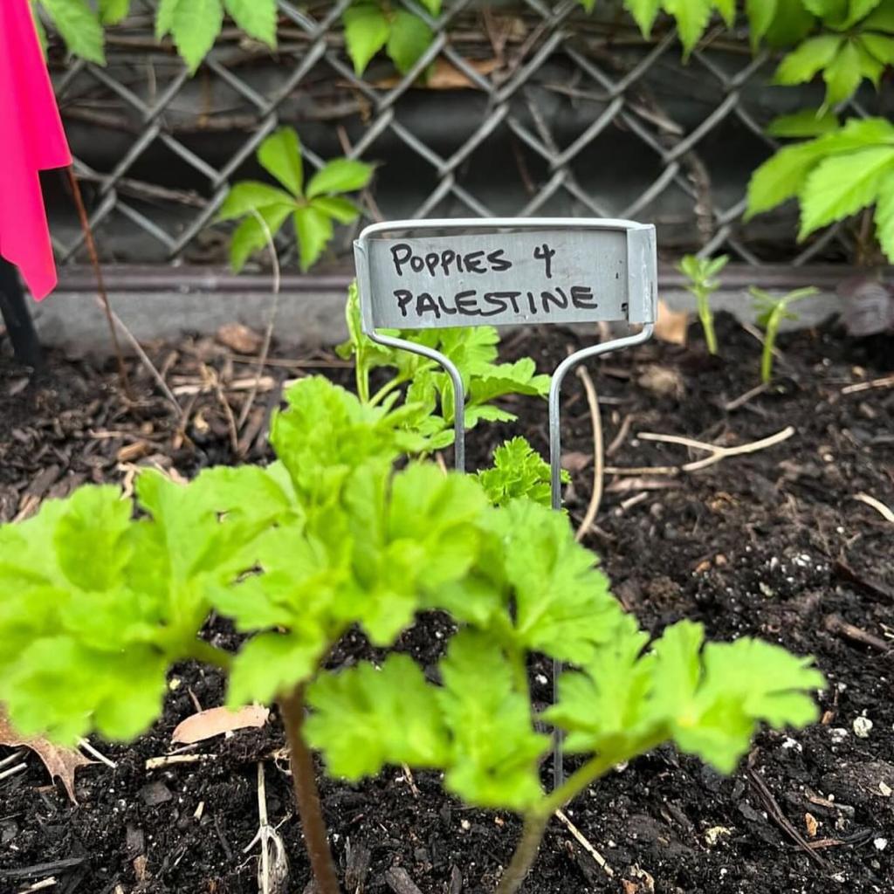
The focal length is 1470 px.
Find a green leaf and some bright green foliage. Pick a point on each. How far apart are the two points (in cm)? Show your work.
Green leaf: pixel (487, 728), depth: about 35.1 cm
Bright green foliage: pixel (684, 694), depth: about 35.2 cm
Gap in the image plane: about 4.8 cm
Depth gap = 35.2 - 35.1 = 0.1 cm
Total distance = sqrt(gap in the image plane^2 + depth gap^2) = sqrt(4.8^2 + 0.1^2) = 4.8 cm
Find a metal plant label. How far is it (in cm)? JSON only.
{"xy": [505, 271], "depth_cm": 44.9}
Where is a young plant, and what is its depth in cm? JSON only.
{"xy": [436, 381], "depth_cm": 49.6}
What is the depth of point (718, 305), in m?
0.84
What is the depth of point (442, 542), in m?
0.35
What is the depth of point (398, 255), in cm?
44.9
